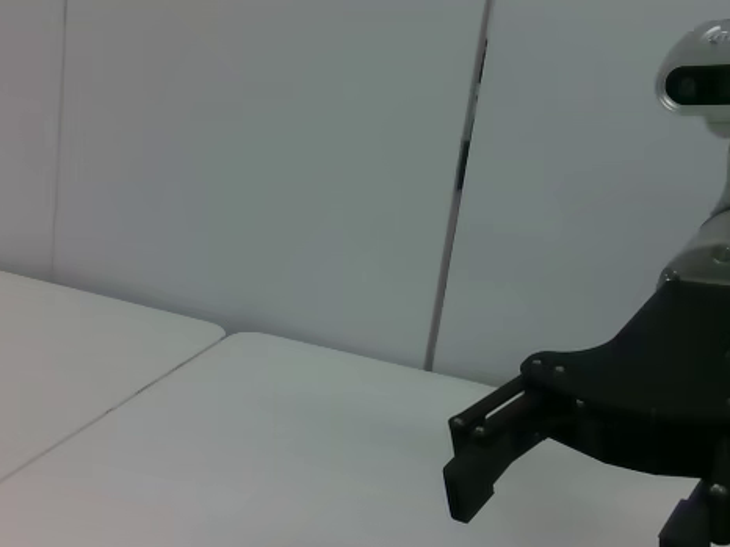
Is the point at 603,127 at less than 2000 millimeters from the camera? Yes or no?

Yes.

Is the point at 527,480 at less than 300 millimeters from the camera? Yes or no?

No.

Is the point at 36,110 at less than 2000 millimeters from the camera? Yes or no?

Yes.

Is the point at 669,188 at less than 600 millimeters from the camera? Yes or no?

No.

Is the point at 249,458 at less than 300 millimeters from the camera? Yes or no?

No.

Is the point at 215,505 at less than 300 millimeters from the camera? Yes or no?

No.

